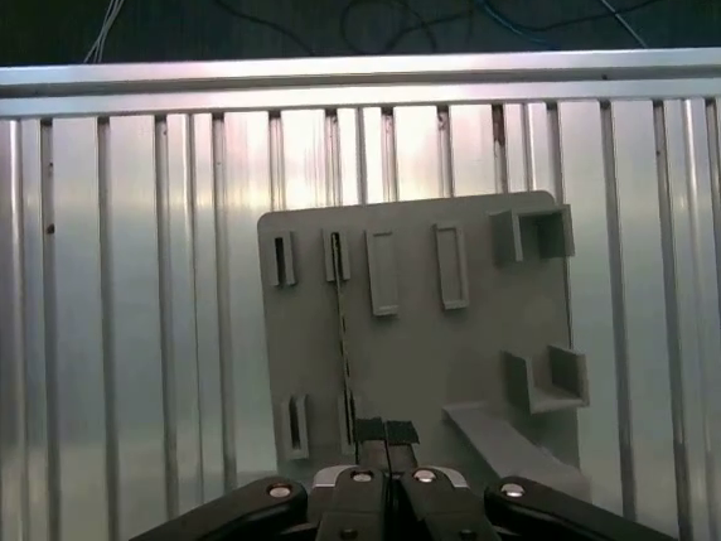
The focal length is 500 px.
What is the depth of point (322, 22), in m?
1.189
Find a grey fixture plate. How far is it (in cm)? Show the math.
Pixel: (439, 307)
Opposite edges: (269, 353), (568, 329)
Span in pixels = √((568 − 269)² + (353 − 329)²) = 300 px
Actual span ≈ 20.6 cm
Distance = focal length × actual span ÷ span in pixels = 500 × 20.6 ÷ 300 = 34.3 cm
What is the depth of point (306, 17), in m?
1.189
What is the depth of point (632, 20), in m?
1.226
